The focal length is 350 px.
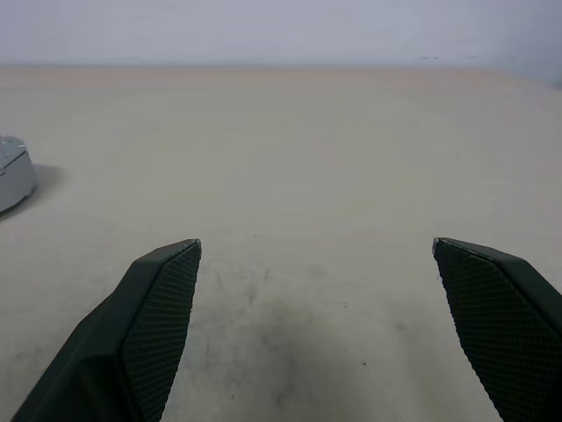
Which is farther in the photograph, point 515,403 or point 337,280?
point 337,280

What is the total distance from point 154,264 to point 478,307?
2.98 inches

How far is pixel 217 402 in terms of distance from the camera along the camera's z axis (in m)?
0.115

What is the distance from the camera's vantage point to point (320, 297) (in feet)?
0.492

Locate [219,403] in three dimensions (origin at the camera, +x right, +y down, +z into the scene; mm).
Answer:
(-20, 64, 115)

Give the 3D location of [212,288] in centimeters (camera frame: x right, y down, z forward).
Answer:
(-3.0, 3.4, 15.6)

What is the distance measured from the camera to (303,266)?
0.543 feet

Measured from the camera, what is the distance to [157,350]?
0.070 metres

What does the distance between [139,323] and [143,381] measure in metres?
0.011

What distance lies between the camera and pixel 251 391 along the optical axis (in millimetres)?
118

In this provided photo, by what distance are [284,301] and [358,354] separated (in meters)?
0.038

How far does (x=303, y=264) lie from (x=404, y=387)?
0.227ft

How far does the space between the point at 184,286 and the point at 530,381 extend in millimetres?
77

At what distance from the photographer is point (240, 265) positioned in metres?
0.168

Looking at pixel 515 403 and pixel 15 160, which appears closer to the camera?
pixel 515 403

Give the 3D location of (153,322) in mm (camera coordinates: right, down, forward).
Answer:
(-25, 22, 69)

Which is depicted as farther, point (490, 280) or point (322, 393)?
point (322, 393)

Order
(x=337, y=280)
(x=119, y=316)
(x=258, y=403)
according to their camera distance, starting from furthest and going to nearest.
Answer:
(x=337, y=280) > (x=258, y=403) > (x=119, y=316)

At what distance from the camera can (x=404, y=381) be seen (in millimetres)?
116

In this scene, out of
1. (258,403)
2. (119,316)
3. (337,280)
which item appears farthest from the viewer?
(337,280)

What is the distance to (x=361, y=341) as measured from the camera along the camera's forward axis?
0.131m

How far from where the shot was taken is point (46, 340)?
0.443ft
